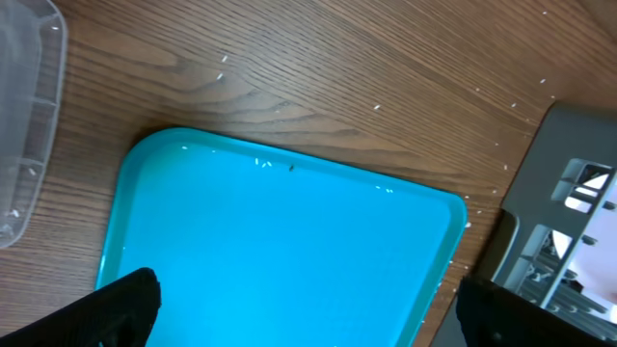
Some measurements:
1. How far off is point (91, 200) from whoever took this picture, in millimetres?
Approximately 255 millimetres.
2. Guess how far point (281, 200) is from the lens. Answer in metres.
It's about 0.318 metres away.
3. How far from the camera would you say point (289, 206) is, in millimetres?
Somewhere near 324 millimetres.
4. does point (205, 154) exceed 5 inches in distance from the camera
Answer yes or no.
yes
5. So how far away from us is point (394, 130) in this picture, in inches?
Around 13.7 inches.
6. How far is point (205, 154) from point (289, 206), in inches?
Roughly 3.9 inches.
